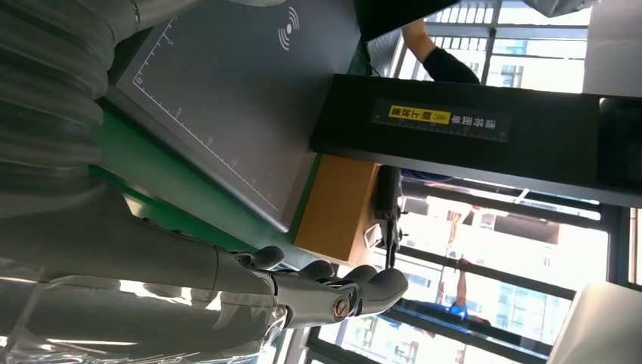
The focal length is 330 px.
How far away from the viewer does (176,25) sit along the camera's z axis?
0.264 meters

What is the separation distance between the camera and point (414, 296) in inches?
112.71

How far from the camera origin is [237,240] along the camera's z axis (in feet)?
1.531
